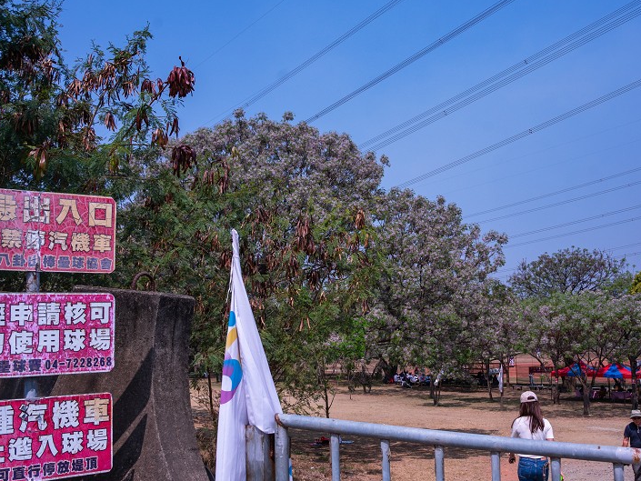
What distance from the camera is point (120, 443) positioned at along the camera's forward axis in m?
6.13

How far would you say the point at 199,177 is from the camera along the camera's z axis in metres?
11.0

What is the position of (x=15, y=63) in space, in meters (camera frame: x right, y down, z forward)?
(-3.58, -2.09, 8.47)

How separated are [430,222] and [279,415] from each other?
72.8 ft

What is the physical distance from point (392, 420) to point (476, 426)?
2.79 m

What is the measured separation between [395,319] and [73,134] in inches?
488

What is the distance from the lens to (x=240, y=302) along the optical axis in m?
4.85

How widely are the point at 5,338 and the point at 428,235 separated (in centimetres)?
1974

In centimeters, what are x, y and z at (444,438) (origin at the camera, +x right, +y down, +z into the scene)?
(58, 94, 329)

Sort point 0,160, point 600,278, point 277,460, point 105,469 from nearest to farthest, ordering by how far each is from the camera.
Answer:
point 277,460
point 105,469
point 0,160
point 600,278

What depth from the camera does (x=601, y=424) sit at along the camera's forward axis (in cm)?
2313

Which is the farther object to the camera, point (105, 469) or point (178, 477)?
point (178, 477)

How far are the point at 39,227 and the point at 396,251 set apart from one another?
17.1 m

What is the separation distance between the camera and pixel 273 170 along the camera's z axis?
23.4 metres

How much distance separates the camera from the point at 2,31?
875cm

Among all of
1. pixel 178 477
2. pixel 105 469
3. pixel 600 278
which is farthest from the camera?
pixel 600 278

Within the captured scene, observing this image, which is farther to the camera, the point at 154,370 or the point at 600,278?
the point at 600,278

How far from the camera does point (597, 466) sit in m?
13.9

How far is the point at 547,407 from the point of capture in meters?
30.2

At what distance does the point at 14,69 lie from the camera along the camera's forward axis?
8647 millimetres

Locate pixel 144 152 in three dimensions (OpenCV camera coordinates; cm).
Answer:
(-266, -133, 1078)

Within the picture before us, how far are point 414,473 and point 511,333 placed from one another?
46.5ft
